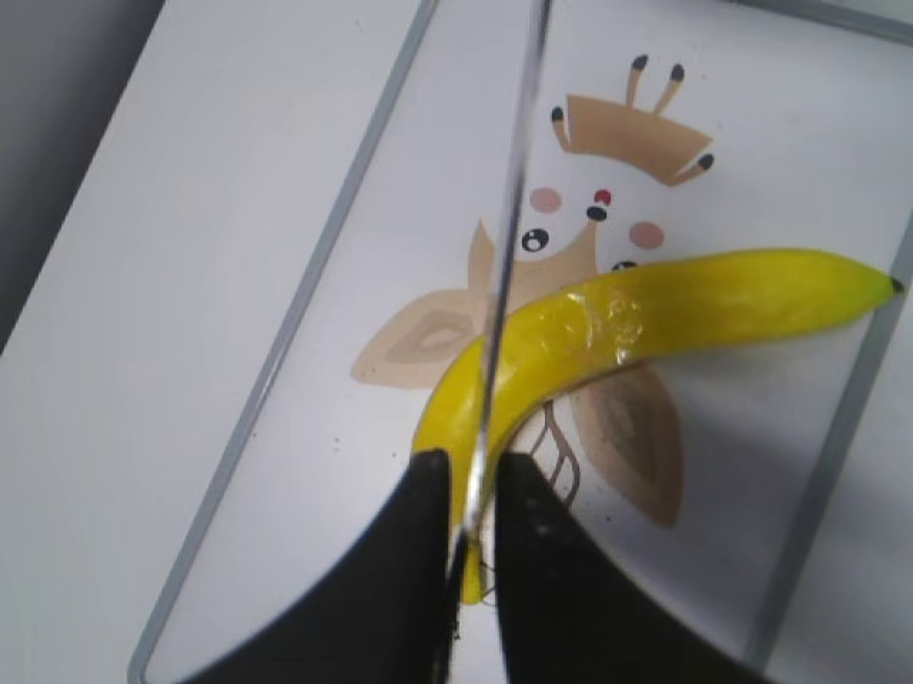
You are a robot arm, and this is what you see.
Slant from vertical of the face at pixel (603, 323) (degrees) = 62
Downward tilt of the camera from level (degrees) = 73
